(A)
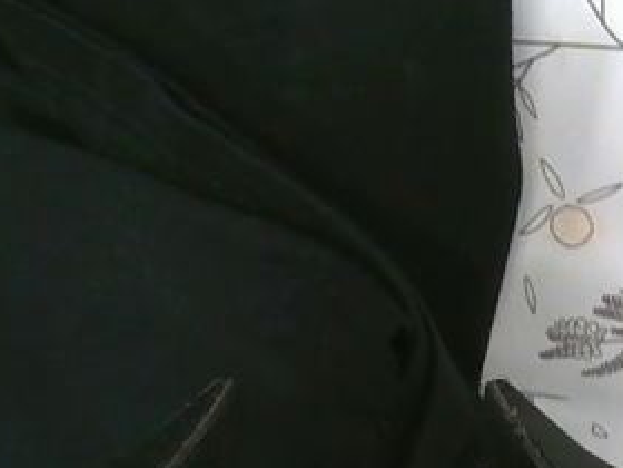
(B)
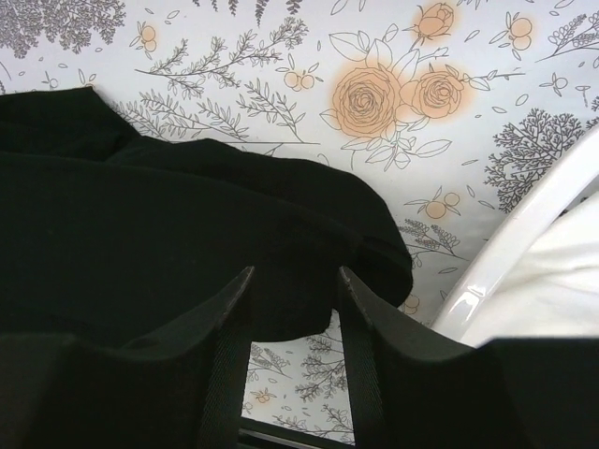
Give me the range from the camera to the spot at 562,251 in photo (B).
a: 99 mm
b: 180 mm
b
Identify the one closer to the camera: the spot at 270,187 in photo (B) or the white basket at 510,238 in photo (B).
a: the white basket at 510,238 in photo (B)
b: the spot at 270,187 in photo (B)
a
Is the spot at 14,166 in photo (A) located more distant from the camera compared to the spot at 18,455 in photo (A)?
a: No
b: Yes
a
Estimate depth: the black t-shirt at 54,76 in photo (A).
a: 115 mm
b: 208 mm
b
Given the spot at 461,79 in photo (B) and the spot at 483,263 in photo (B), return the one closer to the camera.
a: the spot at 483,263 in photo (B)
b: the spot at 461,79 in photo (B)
a
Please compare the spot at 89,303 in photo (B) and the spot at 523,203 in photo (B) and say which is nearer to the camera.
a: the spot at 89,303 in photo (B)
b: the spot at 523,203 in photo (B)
b
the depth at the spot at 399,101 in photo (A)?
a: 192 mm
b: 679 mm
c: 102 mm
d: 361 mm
a
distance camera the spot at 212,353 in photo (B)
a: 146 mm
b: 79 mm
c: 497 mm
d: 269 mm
b
